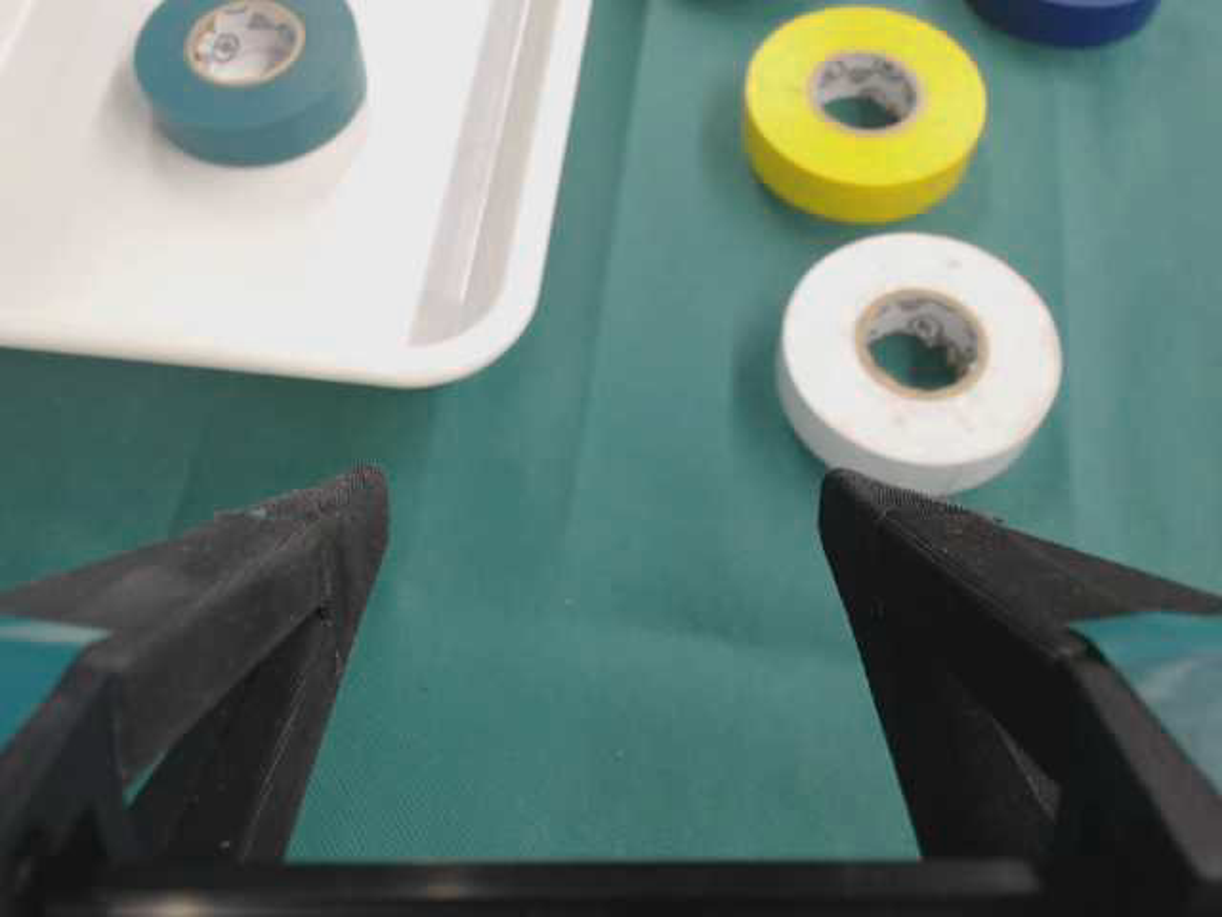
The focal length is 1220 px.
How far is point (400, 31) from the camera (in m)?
0.421
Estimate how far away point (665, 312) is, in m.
0.370
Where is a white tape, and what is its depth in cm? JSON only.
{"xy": [930, 287], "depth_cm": 35.1}
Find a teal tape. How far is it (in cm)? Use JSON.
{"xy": [252, 81], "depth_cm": 38.3}
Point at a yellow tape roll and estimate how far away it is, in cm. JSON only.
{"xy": [846, 172], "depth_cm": 37.1}
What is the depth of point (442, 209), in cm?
38.6
